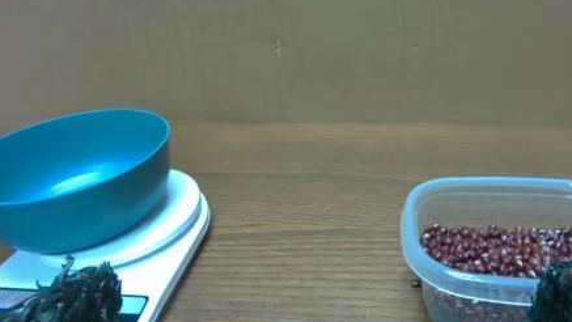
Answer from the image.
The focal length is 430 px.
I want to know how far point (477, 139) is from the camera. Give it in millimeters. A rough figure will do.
540 millimeters

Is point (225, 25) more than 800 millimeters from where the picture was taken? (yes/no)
no

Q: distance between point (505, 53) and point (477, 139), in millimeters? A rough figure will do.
120 millimeters

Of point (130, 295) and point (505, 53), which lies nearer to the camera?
point (130, 295)

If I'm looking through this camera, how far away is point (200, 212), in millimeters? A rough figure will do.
419 millimeters

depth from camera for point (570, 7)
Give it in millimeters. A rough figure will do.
478 millimeters

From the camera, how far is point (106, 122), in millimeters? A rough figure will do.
455 millimeters

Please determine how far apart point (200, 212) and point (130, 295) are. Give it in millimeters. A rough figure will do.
103 millimeters

